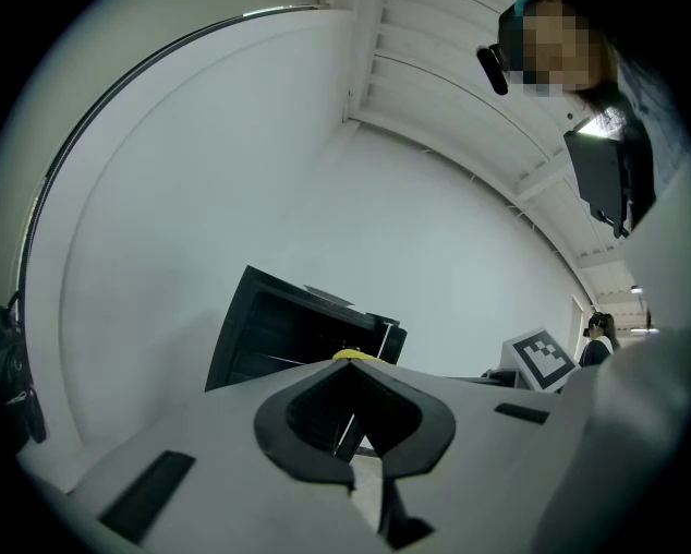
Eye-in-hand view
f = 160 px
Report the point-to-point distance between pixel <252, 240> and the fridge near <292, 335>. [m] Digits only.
0.585
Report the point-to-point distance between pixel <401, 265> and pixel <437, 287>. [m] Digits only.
0.340
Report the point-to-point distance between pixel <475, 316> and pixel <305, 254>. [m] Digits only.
1.456
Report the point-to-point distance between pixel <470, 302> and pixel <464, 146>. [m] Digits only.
1.539
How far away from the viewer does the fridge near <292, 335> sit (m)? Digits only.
0.584
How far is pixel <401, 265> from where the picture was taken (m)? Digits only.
1.138
